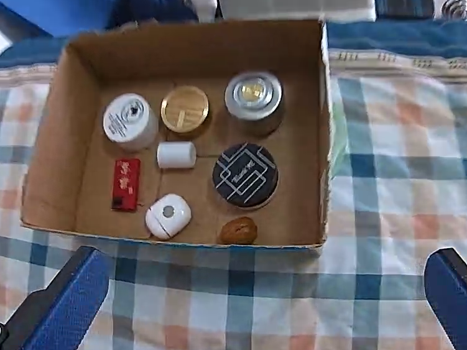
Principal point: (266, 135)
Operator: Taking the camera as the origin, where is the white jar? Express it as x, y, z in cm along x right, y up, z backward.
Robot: (-17.5, 2.5, -47.4)
